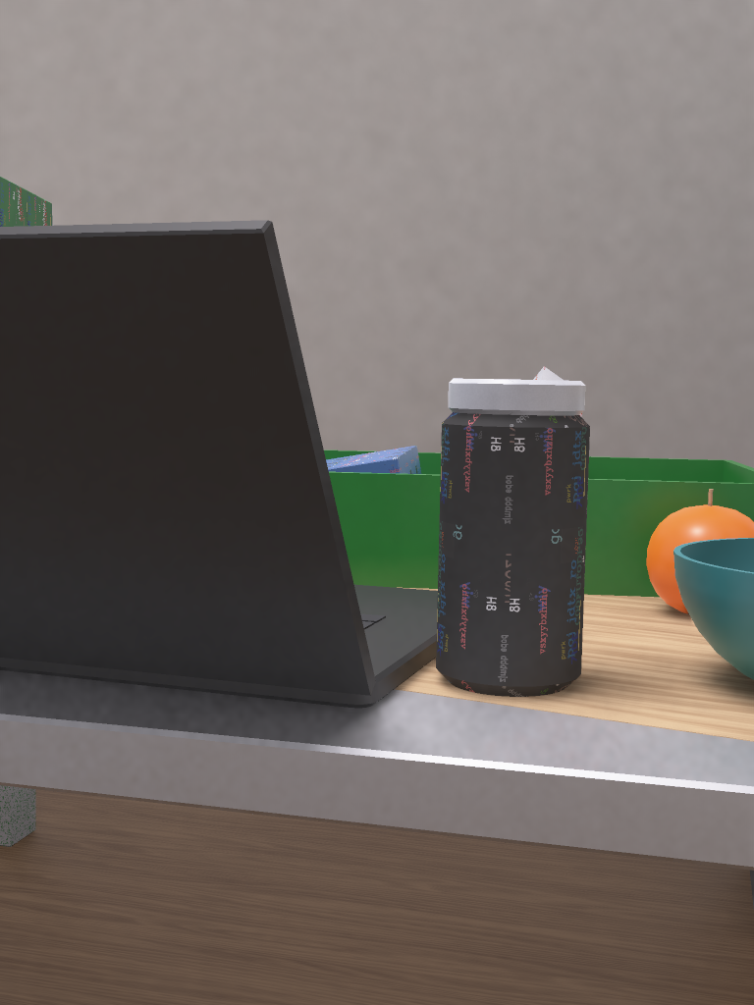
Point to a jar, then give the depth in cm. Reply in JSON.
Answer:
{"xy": [512, 536], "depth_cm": 52.2}

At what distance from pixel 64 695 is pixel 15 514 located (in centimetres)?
8.3

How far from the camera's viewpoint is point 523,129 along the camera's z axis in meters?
3.923

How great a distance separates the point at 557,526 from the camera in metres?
0.526

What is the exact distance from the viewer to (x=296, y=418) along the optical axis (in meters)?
0.425

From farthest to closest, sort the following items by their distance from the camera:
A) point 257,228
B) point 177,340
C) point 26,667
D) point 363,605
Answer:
point 363,605
point 26,667
point 177,340
point 257,228

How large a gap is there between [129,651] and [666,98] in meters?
3.980

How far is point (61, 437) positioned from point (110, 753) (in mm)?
125

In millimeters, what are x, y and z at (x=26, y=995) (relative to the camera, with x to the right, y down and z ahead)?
(-555, 782, 1950)

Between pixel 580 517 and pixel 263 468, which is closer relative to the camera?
pixel 263 468

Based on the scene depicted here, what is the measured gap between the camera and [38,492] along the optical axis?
48.5cm

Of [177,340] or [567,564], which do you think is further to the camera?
[567,564]

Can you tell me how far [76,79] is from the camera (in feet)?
11.229

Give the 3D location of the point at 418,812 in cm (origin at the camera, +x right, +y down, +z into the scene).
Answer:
(1.5, 11.4, 45.1)

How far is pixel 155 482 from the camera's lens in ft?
1.520

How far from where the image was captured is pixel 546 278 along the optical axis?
4.003m

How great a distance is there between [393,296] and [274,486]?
3433 millimetres

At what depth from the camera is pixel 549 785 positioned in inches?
17.23
